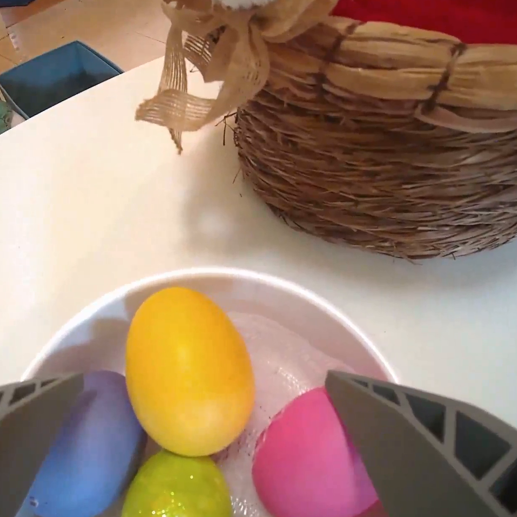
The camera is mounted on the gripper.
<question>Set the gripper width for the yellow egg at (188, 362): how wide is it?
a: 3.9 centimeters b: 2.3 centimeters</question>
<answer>a</answer>
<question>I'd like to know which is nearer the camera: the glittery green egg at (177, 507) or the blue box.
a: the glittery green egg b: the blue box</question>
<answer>a</answer>
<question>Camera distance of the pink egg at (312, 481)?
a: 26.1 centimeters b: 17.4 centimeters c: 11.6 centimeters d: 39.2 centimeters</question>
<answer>c</answer>
